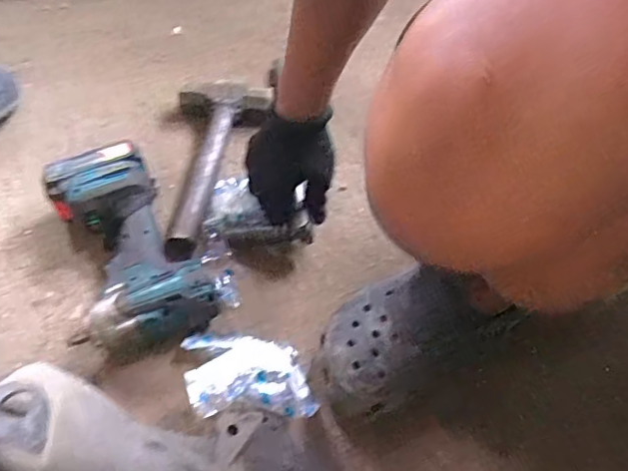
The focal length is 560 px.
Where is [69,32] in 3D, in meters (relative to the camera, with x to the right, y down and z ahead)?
(-0.393, -0.327, 0.879)

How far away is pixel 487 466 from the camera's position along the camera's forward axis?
504 millimetres

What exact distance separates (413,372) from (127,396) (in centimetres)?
26.8

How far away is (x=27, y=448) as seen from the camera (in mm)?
279

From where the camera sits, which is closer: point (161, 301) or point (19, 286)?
point (161, 301)

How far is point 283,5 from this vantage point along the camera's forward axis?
888mm

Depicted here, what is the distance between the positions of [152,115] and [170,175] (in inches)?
4.46

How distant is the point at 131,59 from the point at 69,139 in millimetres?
182

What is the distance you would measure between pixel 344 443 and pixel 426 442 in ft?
0.25

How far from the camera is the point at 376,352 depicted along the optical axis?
0.51m

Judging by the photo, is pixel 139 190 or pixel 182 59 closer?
pixel 139 190

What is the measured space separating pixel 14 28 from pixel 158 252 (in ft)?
1.82

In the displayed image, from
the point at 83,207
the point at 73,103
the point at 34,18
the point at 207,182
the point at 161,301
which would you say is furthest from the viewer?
the point at 34,18

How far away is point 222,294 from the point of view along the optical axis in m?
0.59

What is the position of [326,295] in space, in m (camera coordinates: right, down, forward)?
(0.014, 0.065, 0.601)

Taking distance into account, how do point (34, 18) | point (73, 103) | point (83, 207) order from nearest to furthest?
1. point (83, 207)
2. point (73, 103)
3. point (34, 18)

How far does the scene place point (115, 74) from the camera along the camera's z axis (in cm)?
81.3

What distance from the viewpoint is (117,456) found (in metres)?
0.28

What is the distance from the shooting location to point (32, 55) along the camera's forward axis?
840 millimetres

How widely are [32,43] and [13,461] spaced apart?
76.8cm

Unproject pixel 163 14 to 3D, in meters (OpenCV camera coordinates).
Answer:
(-0.246, -0.361, 0.899)

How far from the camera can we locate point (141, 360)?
54.6cm

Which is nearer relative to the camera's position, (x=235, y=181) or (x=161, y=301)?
(x=161, y=301)
